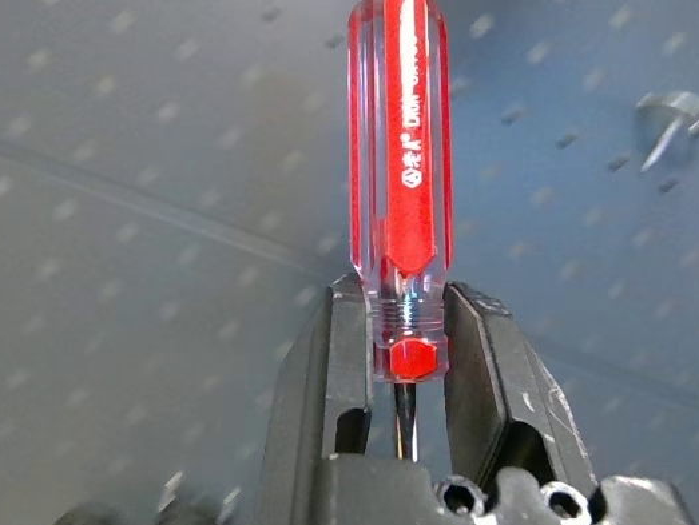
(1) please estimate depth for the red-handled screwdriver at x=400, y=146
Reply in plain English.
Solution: The image puts the red-handled screwdriver at x=400, y=146 at a depth of 117 mm.
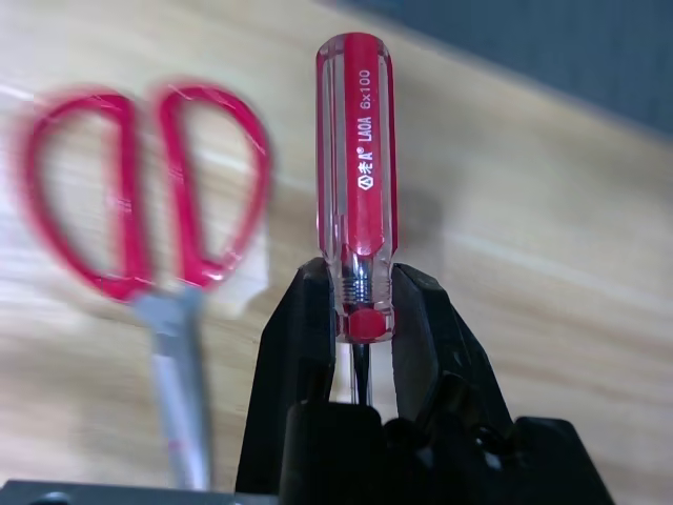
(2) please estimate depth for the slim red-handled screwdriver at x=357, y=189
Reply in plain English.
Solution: The image puts the slim red-handled screwdriver at x=357, y=189 at a depth of 117 mm.
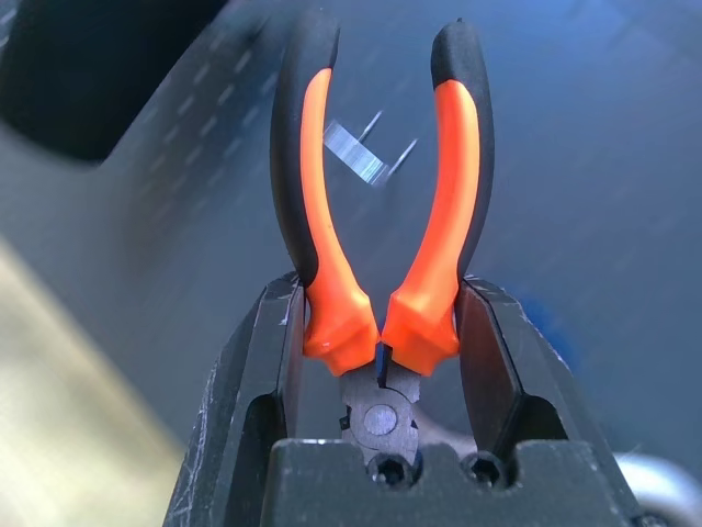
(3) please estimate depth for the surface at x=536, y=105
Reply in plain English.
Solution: The image puts the surface at x=536, y=105 at a depth of 222 mm.
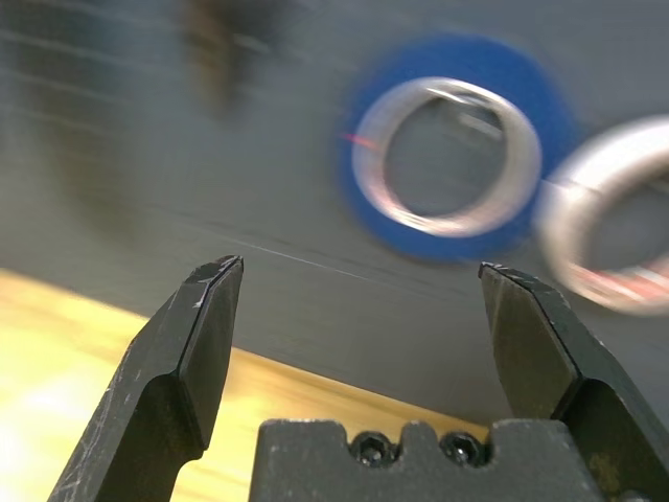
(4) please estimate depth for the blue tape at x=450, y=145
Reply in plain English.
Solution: The image puts the blue tape at x=450, y=145 at a depth of 214 mm.
